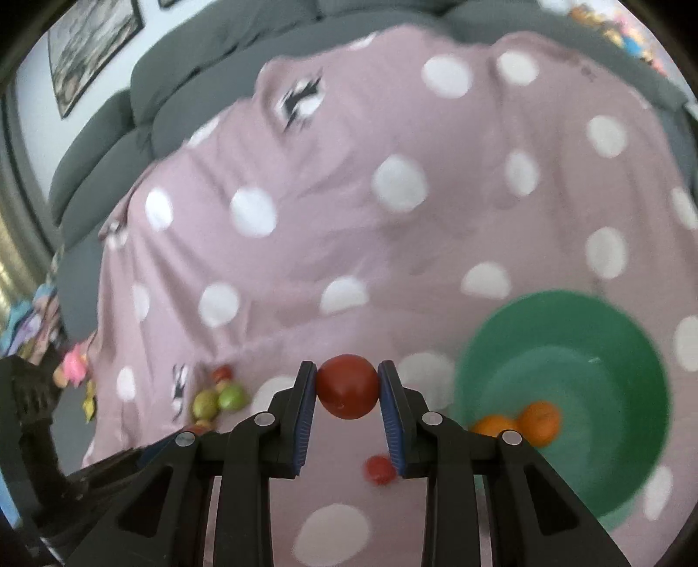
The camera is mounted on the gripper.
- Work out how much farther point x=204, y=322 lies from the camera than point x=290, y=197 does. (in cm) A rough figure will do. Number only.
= 5
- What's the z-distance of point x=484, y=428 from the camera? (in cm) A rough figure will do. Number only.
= 17
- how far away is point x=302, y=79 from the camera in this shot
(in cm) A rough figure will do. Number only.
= 28
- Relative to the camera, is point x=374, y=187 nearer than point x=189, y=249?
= yes
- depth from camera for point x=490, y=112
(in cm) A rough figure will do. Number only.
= 27
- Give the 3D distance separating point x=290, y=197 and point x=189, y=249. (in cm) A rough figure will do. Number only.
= 20
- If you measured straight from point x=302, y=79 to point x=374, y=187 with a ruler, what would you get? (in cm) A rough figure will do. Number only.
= 20
